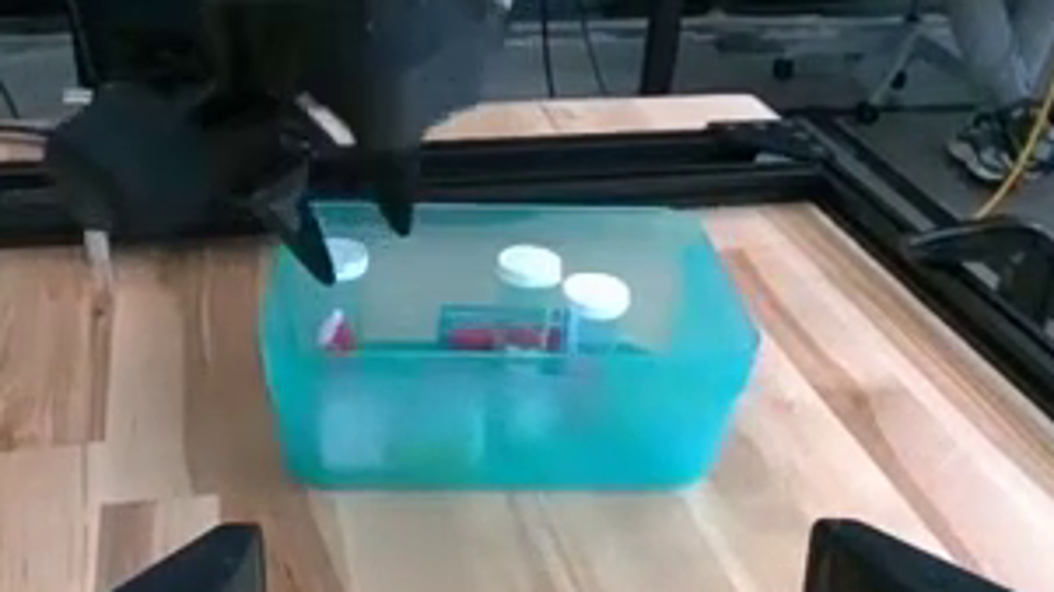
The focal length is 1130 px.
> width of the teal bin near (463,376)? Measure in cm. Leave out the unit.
17.8
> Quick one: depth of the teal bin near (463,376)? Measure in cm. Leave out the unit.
40.6
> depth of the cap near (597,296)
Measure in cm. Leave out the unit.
43.8
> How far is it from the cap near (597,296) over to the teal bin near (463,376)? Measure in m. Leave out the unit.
0.069
